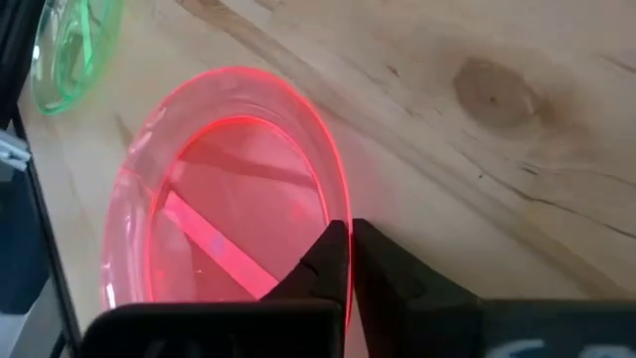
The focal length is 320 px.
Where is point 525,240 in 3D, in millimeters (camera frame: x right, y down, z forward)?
(55, 16, 87)

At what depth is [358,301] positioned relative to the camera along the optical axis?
0.312 ft

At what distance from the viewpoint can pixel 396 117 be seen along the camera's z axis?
0.111 metres

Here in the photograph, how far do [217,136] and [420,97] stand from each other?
0.323 ft

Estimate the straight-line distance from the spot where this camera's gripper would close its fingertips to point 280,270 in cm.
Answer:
3.6

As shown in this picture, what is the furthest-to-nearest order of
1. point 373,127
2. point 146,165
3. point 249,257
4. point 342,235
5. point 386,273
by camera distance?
1. point 146,165
2. point 249,257
3. point 373,127
4. point 342,235
5. point 386,273

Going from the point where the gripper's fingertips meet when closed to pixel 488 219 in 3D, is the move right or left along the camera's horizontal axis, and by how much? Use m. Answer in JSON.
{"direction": "right", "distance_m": 0.037}

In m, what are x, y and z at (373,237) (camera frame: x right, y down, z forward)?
(0.014, 0.016, 0.090)

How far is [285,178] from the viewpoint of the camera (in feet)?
0.431

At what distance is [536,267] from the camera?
85 millimetres

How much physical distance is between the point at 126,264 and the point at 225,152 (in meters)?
0.096

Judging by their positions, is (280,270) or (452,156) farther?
(280,270)

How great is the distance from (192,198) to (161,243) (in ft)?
0.106

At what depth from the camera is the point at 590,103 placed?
8.3cm

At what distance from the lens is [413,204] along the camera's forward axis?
10.4cm

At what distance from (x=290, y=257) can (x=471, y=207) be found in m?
0.067

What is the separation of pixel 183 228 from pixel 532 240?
148 millimetres

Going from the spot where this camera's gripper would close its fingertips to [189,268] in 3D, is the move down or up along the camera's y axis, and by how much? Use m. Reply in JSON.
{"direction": "down", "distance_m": 0.024}

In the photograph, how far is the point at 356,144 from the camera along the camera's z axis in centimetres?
11.8

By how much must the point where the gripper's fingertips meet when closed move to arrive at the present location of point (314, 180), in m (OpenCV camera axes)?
(-0.014, -0.018, 0.015)

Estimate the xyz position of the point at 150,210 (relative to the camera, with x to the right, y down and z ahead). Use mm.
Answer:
(-97, 17, 179)

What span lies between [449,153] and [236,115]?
0.097 m

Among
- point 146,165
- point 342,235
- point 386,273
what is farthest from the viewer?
point 146,165

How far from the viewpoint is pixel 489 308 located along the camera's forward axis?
0.035 metres

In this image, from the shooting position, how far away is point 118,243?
0.623 ft

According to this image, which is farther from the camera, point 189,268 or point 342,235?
point 189,268

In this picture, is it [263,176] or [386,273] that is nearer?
[386,273]
